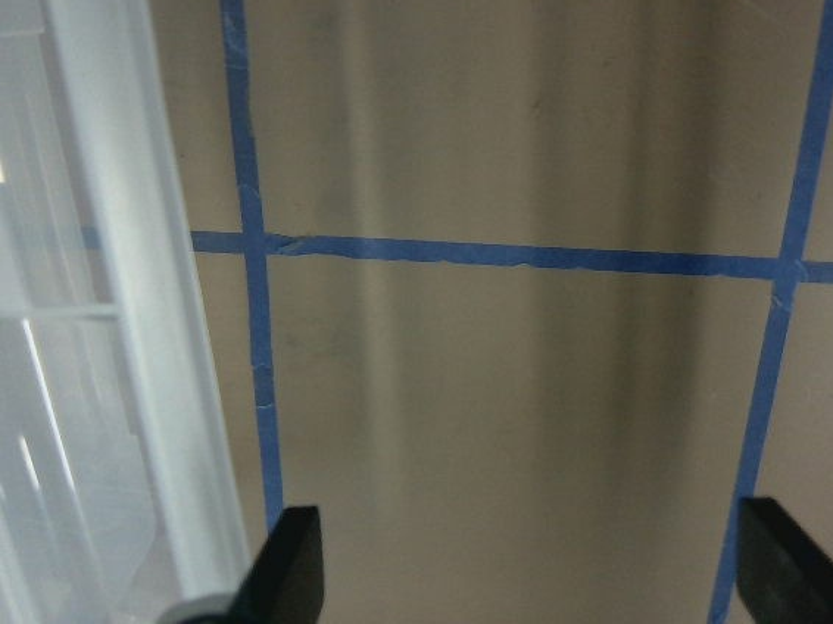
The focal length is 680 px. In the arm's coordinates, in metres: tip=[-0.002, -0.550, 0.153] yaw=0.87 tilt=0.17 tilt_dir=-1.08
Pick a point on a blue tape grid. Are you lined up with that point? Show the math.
Blue tape grid: at (515, 255)
Spot straight below the gripper: (522, 304)
Offset right in the image ≈ -0.002 m
Offset up in the image ≈ 0.023 m
Image right, in the arm's axes = (cos(yaw), sin(yaw)) = (cos(0.87), sin(0.87)) = (0.645, 0.764)
Image up, in the arm's axes = (-sin(yaw), cos(yaw)) = (-0.764, 0.645)
Move = offset right × image right + offset up × image up = -0.002 × (0.645, 0.764) + 0.023 × (-0.764, 0.645) = (-0.019, 0.013) m
New position = tip + move = (-0.002, -0.550) + (-0.019, 0.013) = (-0.021, -0.537) m
Distance to move = √((-0.019)² + 0.013²) = 0.023 m
Lined up (within 0.02 m)? 0.023 ≥ 0.02, so no
